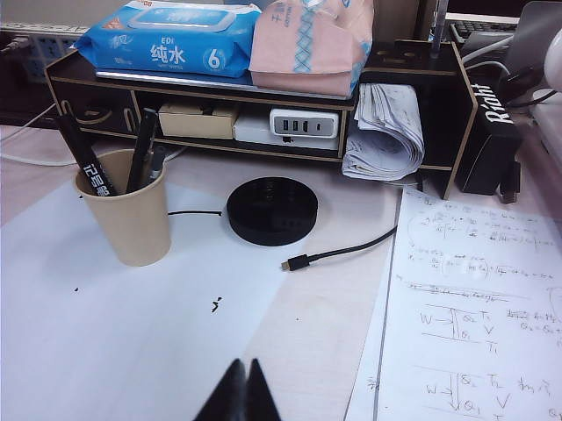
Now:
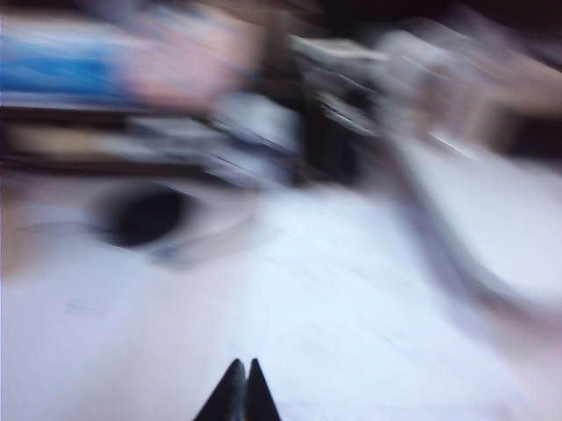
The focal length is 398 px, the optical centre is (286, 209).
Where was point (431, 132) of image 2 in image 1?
out of view
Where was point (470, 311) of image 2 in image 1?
out of view
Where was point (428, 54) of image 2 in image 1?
out of view
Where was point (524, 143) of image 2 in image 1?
out of view
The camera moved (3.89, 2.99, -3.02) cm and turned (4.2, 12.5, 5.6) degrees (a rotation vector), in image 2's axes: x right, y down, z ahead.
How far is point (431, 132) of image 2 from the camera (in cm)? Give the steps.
Same point in image 1: out of view, so can't triangulate
Depth by eye ≈ 54.7 cm
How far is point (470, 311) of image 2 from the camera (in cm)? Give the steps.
Same point in image 1: out of view, so can't triangulate
Depth by eye ≈ 37.7 cm
